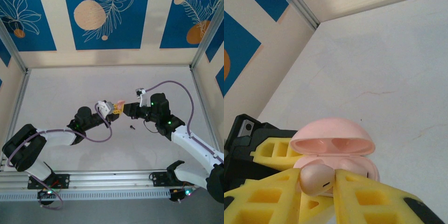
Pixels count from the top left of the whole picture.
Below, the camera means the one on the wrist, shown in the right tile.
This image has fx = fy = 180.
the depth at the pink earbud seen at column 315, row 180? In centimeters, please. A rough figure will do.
8 cm

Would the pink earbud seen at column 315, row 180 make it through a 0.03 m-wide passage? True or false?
true

